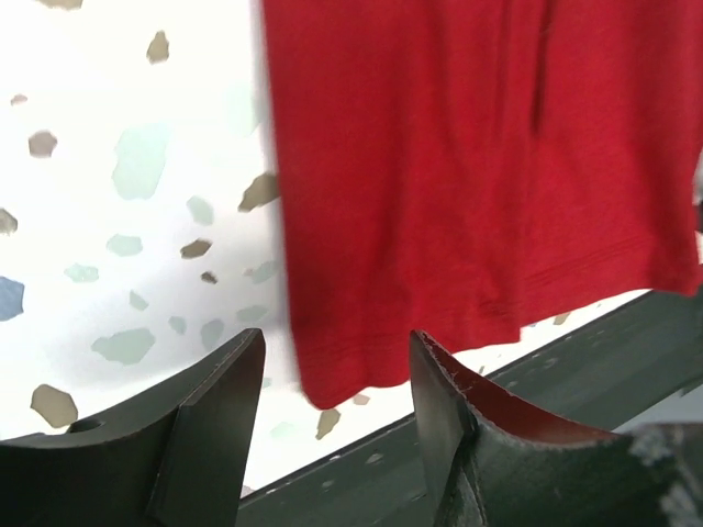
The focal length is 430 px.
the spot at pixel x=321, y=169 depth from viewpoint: 16 cm
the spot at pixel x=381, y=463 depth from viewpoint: 24 cm
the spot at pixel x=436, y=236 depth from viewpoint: 18 cm
